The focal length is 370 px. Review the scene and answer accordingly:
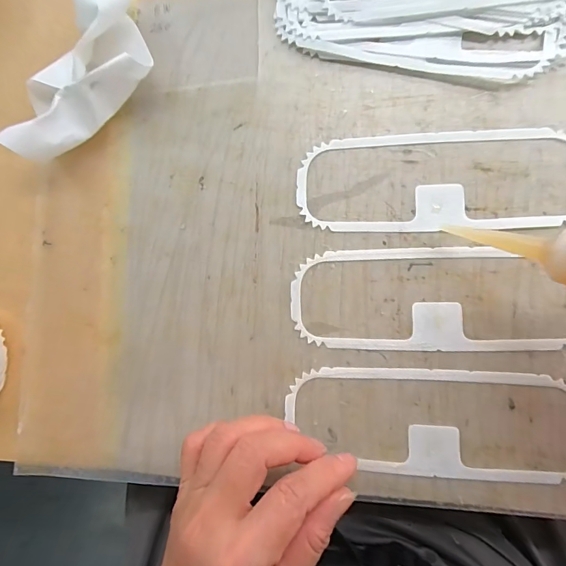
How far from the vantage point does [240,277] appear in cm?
27.6

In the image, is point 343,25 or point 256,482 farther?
point 343,25

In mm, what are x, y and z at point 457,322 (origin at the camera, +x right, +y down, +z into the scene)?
(117, 26, 261)

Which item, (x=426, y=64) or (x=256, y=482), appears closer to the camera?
(x=256, y=482)

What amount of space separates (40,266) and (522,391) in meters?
0.35

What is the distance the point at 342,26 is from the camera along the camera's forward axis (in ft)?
0.85

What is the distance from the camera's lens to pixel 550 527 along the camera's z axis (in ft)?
1.19

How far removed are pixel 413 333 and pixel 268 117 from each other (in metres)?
0.19

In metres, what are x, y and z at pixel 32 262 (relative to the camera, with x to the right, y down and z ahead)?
(-0.196, -0.017, 0.281)

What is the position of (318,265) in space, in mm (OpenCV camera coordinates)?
(25, -13, 268)

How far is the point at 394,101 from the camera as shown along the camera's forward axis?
10.46 inches

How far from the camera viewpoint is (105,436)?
0.28 meters

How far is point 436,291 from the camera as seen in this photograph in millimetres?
264

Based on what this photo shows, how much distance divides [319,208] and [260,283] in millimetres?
69

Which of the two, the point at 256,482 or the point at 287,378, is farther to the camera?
the point at 287,378

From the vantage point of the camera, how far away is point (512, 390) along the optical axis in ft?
0.85

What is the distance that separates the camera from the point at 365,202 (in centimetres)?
26.7

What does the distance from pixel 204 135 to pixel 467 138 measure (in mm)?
189

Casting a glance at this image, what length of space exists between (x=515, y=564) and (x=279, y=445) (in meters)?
0.26

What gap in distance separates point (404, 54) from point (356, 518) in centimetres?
35.3

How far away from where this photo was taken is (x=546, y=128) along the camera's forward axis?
0.26 m
